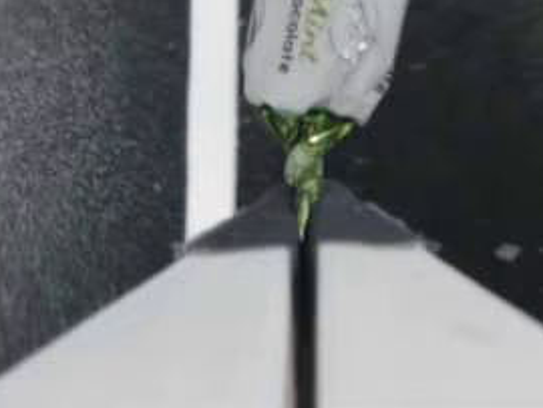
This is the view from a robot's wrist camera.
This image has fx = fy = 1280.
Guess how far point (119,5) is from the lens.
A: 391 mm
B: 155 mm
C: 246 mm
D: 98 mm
C: 246 mm

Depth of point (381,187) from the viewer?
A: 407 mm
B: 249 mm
B: 249 mm

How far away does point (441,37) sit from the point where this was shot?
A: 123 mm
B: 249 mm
B: 249 mm

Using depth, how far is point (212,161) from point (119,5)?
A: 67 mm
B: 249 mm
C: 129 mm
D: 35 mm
D: 35 mm

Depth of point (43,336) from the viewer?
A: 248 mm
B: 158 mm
A: 248 mm

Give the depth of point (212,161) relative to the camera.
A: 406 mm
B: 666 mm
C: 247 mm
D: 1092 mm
C: 247 mm

